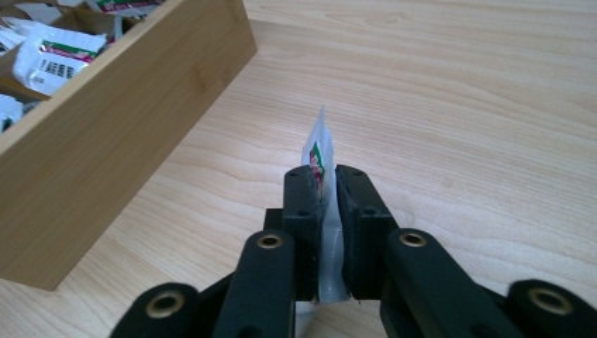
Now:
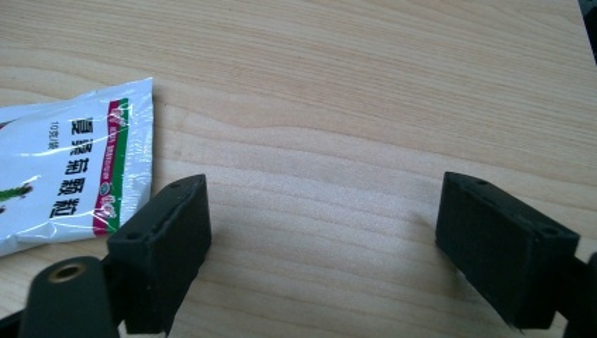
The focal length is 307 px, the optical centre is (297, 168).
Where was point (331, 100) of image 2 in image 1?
[539, 217]
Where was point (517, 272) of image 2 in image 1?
on the gripper
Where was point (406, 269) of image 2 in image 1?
out of view
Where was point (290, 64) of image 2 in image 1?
[494, 177]
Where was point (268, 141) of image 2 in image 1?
[488, 251]
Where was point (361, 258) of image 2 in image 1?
out of view
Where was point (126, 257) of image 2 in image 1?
on the gripper
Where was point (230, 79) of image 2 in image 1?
[443, 189]
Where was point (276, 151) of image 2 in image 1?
[497, 261]
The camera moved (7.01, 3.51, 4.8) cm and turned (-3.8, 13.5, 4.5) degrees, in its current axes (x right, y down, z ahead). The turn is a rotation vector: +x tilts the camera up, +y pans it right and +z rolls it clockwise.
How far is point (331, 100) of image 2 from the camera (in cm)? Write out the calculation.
Match in image 1: (539, 217)
Lens distortion: small
Without the rotation = (539, 217) rotated by (3.8, -13.5, -4.5) degrees = (439, 177)
Parallax in x = 439 − 331 = 108 px
Pixels from centre = 439 − 297 = 142 px
Depth = (focal length × move right − pixels from centre × move ahead) / parallax = (307 × 7.01 − 142 × 4.8) / 108 = (2152.07 − 681.6) / 108 = 1470.47 / 108 = 13.6 cm
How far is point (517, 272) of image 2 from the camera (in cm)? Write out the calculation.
Match in image 1: it moves with the camera, so can't triangulate
Estimated depth ≈ 6.1 cm
